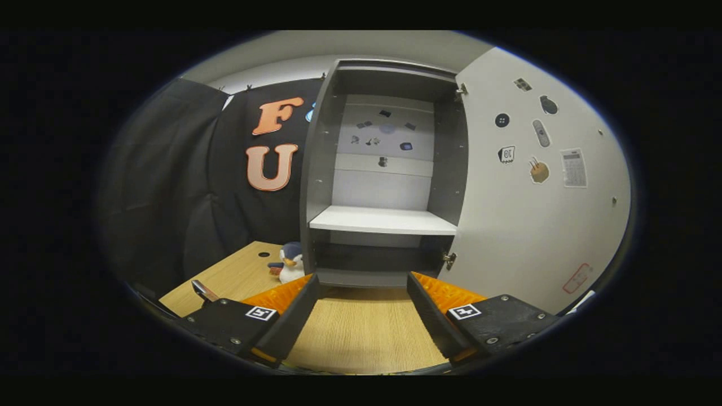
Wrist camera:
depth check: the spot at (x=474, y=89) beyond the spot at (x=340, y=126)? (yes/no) No
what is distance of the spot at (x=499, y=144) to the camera 26.1cm.
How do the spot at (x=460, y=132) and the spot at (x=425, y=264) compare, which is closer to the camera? The spot at (x=460, y=132) is closer.
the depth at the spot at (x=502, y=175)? It's about 26.0cm away.
